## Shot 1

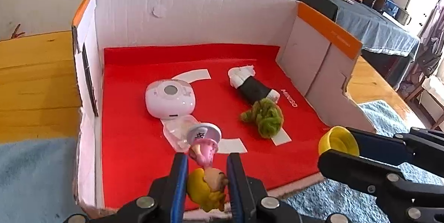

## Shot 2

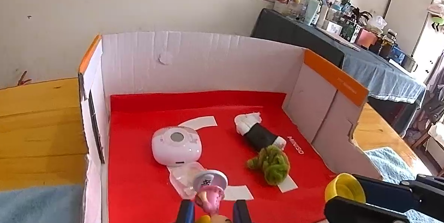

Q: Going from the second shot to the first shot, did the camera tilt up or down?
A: Down.
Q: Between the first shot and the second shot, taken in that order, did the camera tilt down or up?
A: Up.
